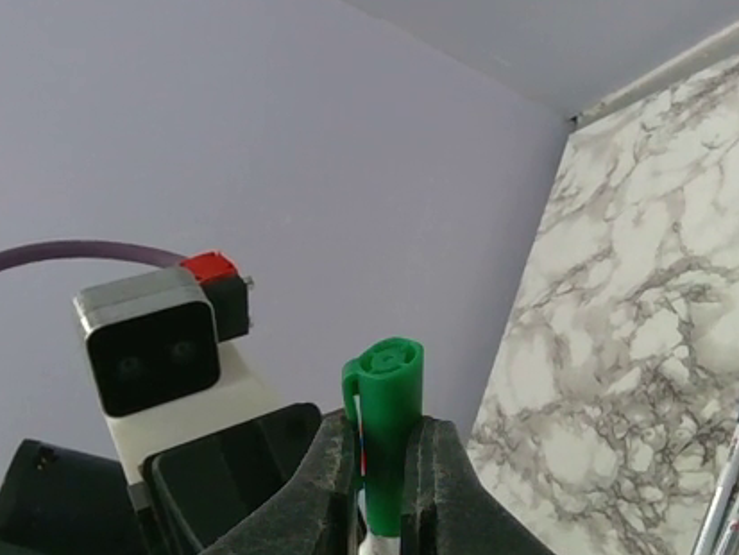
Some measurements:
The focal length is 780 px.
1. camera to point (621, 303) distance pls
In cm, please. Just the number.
63.9
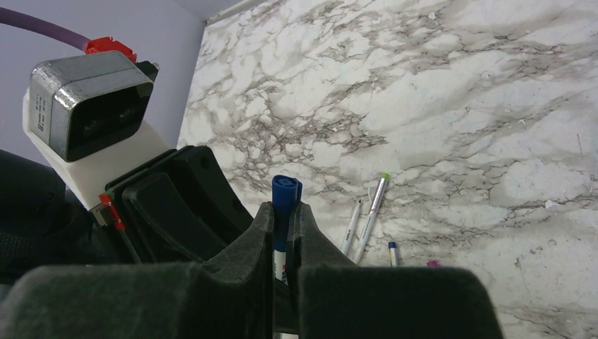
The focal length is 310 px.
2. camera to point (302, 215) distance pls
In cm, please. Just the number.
12.1
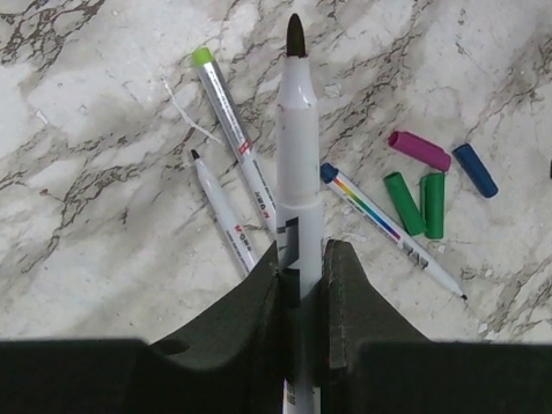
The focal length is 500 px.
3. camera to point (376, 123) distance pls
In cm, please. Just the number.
29.5
